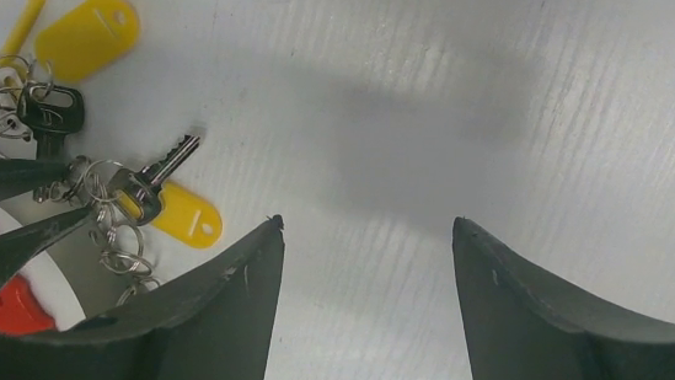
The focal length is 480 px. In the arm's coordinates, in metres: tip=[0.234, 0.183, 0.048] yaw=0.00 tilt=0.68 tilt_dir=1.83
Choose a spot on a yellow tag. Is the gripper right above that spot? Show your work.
Yellow tag: at (92, 35)
Where the gripper would land: (387, 199)
Offset right in the image ≈ -0.116 m
Offset up in the image ≈ 0.062 m
Image right, in the arm's axes = (cos(yaw), sin(yaw)) = (cos(0.00), sin(0.00)) = (1.000, 0.000)
Image up, in the arm's axes = (-sin(yaw), cos(yaw)) = (0.000, 1.000)
Move = offset right × image right + offset up × image up = -0.116 × (1.000, 0.000) + 0.062 × (0.000, 1.000) = (-0.116, 0.062) m
New position = tip + move = (0.234, 0.183) + (-0.116, 0.062) = (0.118, 0.245) m
Distance to move = √((-0.116)² + 0.062²) = 0.132 m
Lined up (within 0.02 m)? 0.132 ≥ 0.02, so no
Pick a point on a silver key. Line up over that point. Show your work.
Silver key: at (137, 186)
Where the gripper would land: (387, 199)
Offset right in the image ≈ -0.103 m
Offset up in the image ≈ 0.002 m
Image right, in the arm's axes = (cos(yaw), sin(yaw)) = (cos(0.00), sin(0.00)) = (1.000, 0.000)
Image up, in the arm's axes = (-sin(yaw), cos(yaw)) = (0.000, 1.000)
Move = offset right × image right + offset up × image up = -0.103 × (1.000, 0.000) + 0.002 × (0.000, 1.000) = (-0.103, 0.002) m
New position = tip + move = (0.234, 0.183) + (-0.103, 0.002) = (0.131, 0.185) m
Distance to move = √((-0.103)² + 0.002²) = 0.103 m
Lined up to begin with (within 0.02 m)? 0.103 ≥ 0.02, so no
